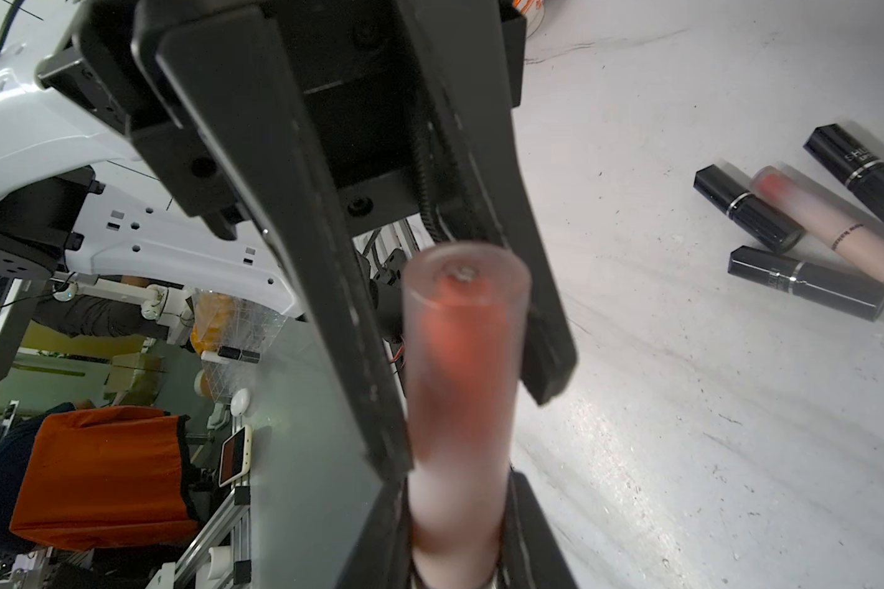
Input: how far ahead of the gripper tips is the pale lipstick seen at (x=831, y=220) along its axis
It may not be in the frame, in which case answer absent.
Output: approx. 6.8 in
